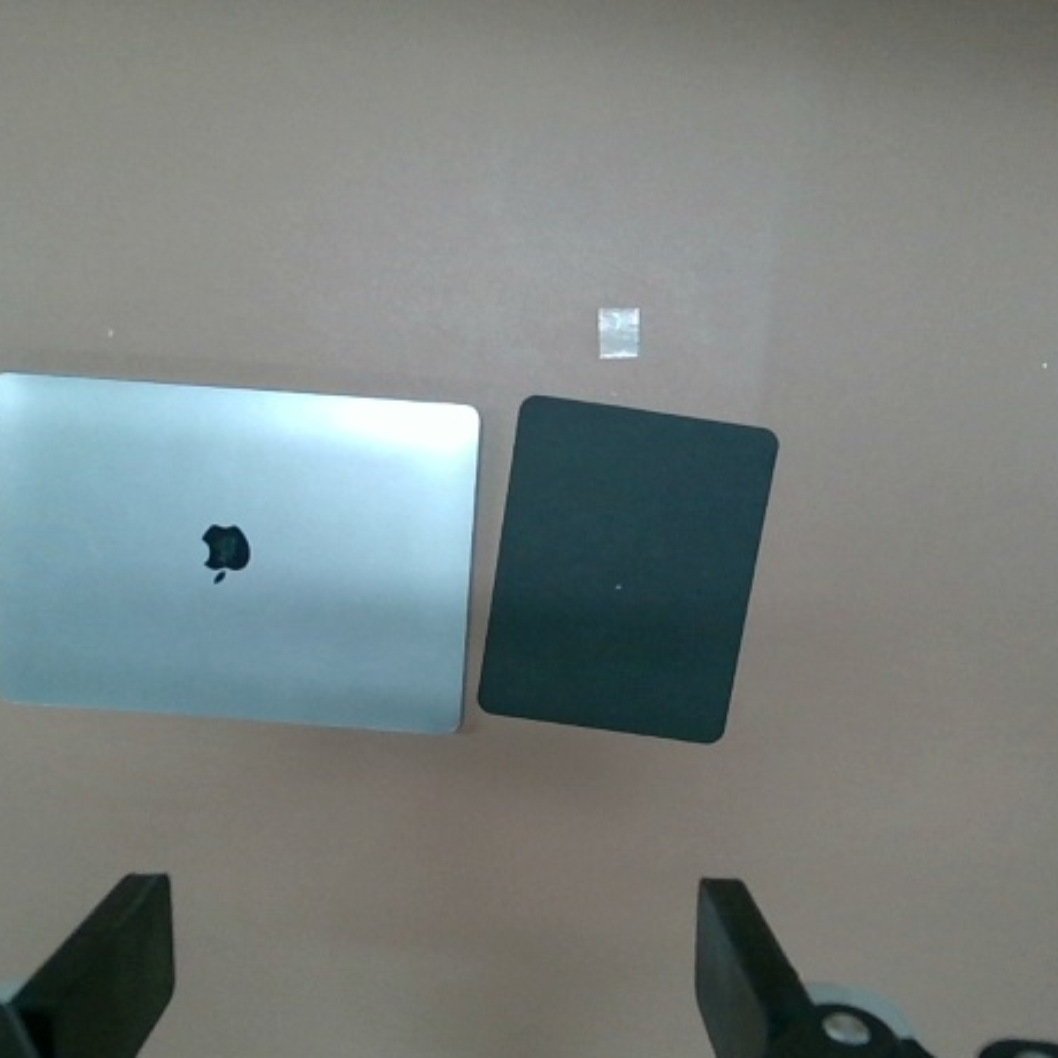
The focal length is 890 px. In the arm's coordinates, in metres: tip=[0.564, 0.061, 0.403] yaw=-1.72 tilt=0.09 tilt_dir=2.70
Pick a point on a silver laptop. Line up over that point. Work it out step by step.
Silver laptop: pixel (217, 550)
Going straight down, the gripper lands at: (493, 547)
Offset right in the image ~ -0.172 m
Offset up in the image ~ 0.002 m
Image right, in the arm's axes = (cos(yaw), sin(yaw)) = (cos(-1.72), sin(-1.72)) = (-0.149, -0.989)
Image up, in the arm's axes = (-sin(yaw), cos(yaw)) = (0.989, -0.149)
Move = offset right * image right + offset up * image up = -0.172 * (-0.149, -0.989) + 0.002 * (0.989, -0.149) = (0.028, 0.170) m
Target = tip + move = (0.564, 0.061) + (0.028, 0.170) = (0.592, 0.231) m
Length of the move = sqrt(0.028**2 + 0.170**2) = 0.172 m
Lined up already (within 0.02 m)? 0.172 >= 0.02, so no
